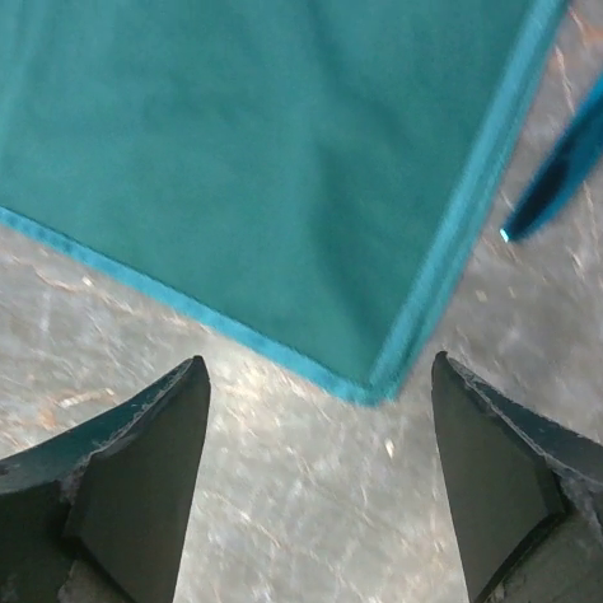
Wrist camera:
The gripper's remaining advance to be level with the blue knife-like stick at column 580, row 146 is 9.6 cm.
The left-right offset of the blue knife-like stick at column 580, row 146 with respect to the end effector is 9.8 cm right.
